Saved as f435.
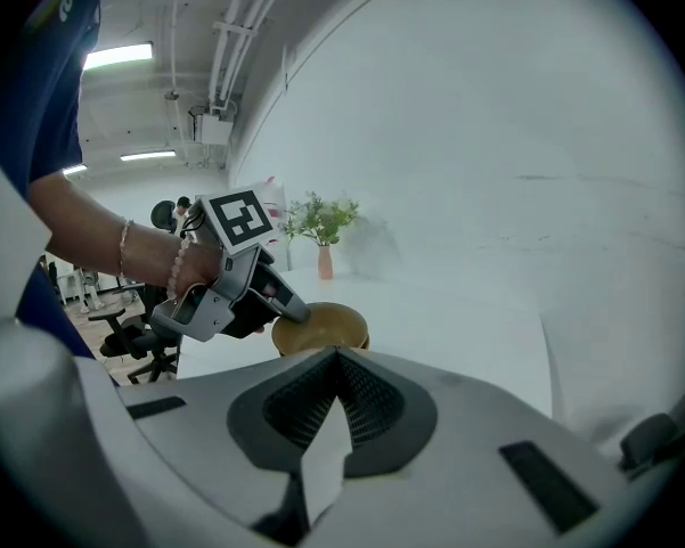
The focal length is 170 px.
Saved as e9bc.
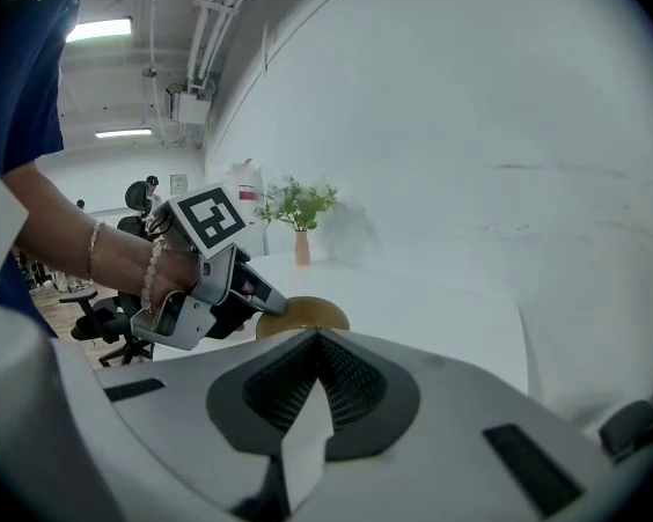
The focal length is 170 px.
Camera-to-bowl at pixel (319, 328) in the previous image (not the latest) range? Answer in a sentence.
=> I'd estimate 9.7 inches.
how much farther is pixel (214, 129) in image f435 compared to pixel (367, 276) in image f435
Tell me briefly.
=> About 54.4 inches.
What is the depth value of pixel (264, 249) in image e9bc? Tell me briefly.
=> Estimated at 49.0 inches.
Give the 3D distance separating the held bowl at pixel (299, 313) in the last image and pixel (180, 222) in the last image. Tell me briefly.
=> Approximately 7.3 inches.
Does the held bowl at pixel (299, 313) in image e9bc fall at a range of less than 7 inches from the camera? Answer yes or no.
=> no
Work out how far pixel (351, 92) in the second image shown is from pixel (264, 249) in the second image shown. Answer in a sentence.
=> I get 42.9 inches.
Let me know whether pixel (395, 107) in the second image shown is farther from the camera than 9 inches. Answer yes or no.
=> yes
